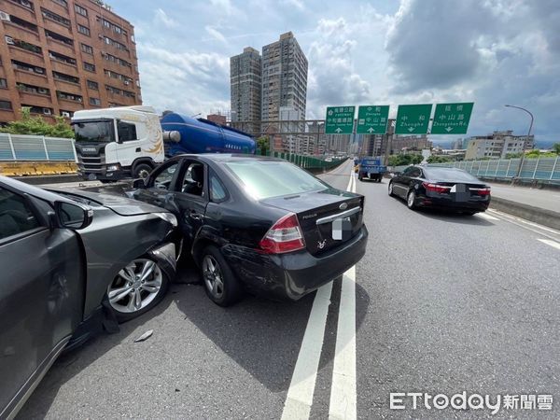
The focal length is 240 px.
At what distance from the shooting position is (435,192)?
6.34 metres

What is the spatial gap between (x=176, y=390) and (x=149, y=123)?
10980 mm

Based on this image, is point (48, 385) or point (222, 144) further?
point (222, 144)

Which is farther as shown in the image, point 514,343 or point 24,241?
point 514,343

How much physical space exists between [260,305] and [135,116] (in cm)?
1028

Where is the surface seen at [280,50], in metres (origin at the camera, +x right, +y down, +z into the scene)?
(0.12, -41.27, 62.19)

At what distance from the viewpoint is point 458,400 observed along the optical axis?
1.63 metres

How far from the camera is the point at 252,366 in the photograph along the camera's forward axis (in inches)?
72.9

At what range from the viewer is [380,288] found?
117 inches

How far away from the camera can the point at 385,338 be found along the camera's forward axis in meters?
2.15

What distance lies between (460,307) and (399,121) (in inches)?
824

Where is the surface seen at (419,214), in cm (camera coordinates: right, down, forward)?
(407, 12, 699)

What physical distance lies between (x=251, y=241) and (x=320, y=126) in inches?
965

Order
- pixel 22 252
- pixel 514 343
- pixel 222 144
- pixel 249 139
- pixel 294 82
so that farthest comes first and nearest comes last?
1. pixel 294 82
2. pixel 249 139
3. pixel 222 144
4. pixel 514 343
5. pixel 22 252

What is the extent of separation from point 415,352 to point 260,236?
162 centimetres

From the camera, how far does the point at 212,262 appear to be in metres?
2.64

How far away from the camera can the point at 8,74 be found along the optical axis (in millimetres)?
29109

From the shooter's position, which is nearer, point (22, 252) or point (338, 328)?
point (22, 252)

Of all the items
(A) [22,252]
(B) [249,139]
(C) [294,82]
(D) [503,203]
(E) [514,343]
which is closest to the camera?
(A) [22,252]

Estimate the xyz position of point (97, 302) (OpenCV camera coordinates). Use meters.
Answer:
(-1.53, 0.78, 2.01)

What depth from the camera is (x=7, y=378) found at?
122 cm

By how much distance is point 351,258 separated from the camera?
8.38 ft

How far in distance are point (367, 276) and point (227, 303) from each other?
190 cm
